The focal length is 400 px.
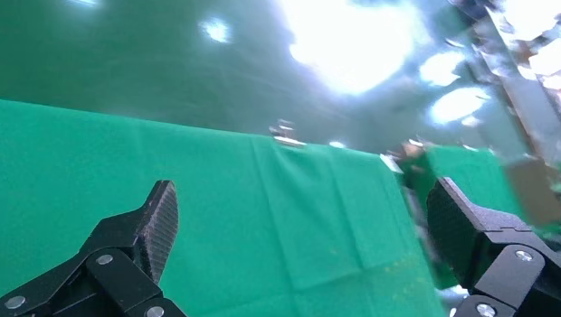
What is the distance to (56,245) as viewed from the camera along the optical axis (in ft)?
1.574

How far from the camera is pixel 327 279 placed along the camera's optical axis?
0.829 metres

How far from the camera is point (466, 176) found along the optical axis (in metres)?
2.023

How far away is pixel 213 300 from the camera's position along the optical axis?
24.16 inches

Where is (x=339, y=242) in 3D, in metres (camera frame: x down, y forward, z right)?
(0.195, 0.904, 0.137)

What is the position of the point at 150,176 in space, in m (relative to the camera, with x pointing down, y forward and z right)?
(0.028, 0.593, -0.197)

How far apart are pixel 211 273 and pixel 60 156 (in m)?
0.279

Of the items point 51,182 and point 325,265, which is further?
point 325,265

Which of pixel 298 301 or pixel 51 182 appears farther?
pixel 298 301

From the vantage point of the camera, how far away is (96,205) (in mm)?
518

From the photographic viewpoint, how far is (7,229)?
0.449 meters

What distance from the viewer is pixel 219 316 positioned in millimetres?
614

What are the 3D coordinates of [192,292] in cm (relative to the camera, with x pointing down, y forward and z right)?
(20.2, 58.6, -13.3)

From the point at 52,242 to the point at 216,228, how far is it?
0.812 ft

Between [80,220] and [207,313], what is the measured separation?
9.36 inches

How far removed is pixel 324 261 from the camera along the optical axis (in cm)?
84.2

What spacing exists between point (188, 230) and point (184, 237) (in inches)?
0.59

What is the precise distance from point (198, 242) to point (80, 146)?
0.736 ft

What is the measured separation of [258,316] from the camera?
0.668m

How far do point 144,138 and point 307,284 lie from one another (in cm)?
42.3
